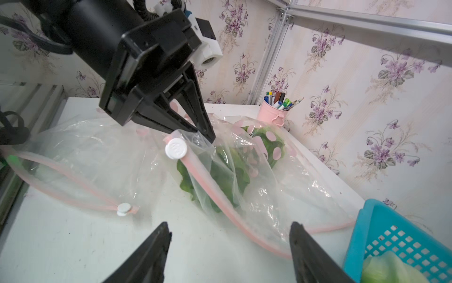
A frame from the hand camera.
In the direction the gripper is pointing, how far off is the blue basket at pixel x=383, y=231? (in cm)
Approximately 13.1 centimetres
Wrist camera view: which way, up or down, to aim the gripper at the blue basket?
Down
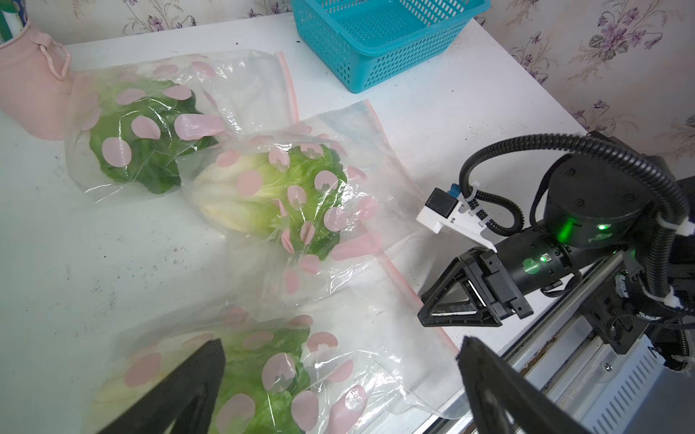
In the direction the gripper is pointing, how far off is the bag at pixel x=150, y=112? (in cm)
Approximately 19.7 centimetres
Wrist camera view: which way, up or down, to aim the gripper at the bag at pixel x=150, y=112?
Up
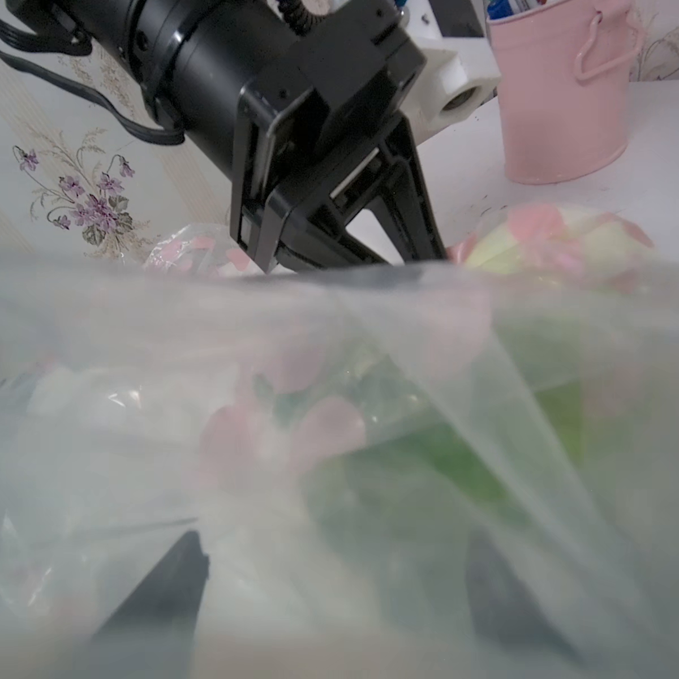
In the direction the gripper is pointing, how far off is the pink can? (in cm)
Approximately 25.5 centimetres
Wrist camera view: which way, up or down, to aim the gripper at the pink can?
Up
